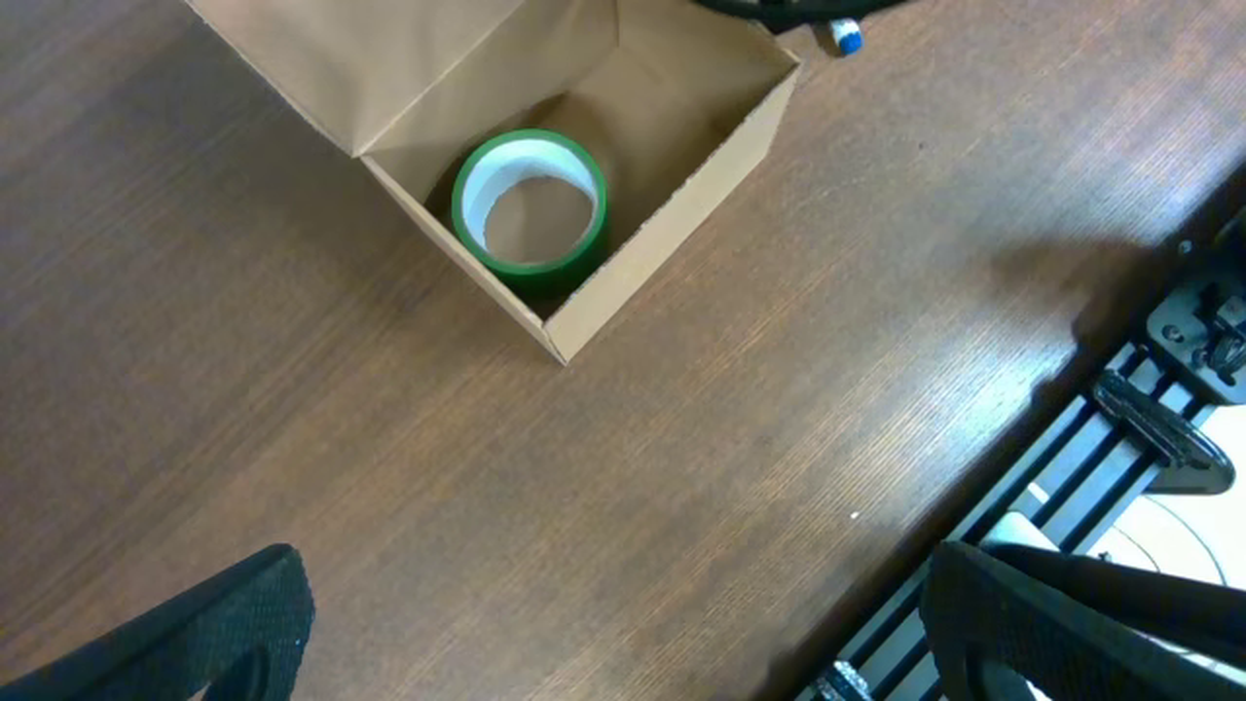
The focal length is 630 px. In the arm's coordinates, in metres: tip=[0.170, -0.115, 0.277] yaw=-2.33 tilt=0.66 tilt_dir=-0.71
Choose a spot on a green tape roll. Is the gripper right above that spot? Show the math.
Green tape roll: pixel (526, 154)
Going straight down, the gripper lands at: (639, 503)
Error right in the picture ≈ -0.070 m
Error up in the picture ≈ 0.207 m
Picture right, in the arm's axes = (cos(yaw), sin(yaw)) = (cos(-2.33), sin(-2.33)) = (-0.688, -0.725)
Picture up, in the arm's axes = (-sin(yaw), cos(yaw)) = (0.725, -0.688)
Move = error right * picture right + error up * picture up = -0.070 * (-0.688, -0.725) + 0.207 * (0.725, -0.688) = (0.198, -0.092) m
Target = tip + move = (0.170, -0.115) + (0.198, -0.092) = (0.368, -0.207) m
Distance to move = sqrt(0.198^2 + (-0.092)^2) = 0.218 m
Lined up (within 0.02 m)? 0.218 >= 0.02, so no
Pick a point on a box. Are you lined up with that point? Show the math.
Box: pixel (651, 76)
Going straight down, the gripper lands at: (639, 503)
Error right in the picture ≈ 0.006 m
Error up in the picture ≈ 0.284 m
Picture right, in the arm's axes = (cos(yaw), sin(yaw)) = (cos(-2.33), sin(-2.33)) = (-0.688, -0.725)
Picture up, in the arm's axes = (-sin(yaw), cos(yaw)) = (0.725, -0.688)
Move = error right * picture right + error up * picture up = 0.006 * (-0.688, -0.725) + 0.284 * (0.725, -0.688) = (0.202, -0.200) m
Target = tip + move = (0.170, -0.115) + (0.202, -0.200) = (0.372, -0.315) m
Distance to move = sqrt(0.202^2 + (-0.200)^2) = 0.284 m
Lined up (within 0.02 m)? 0.284 >= 0.02, so no
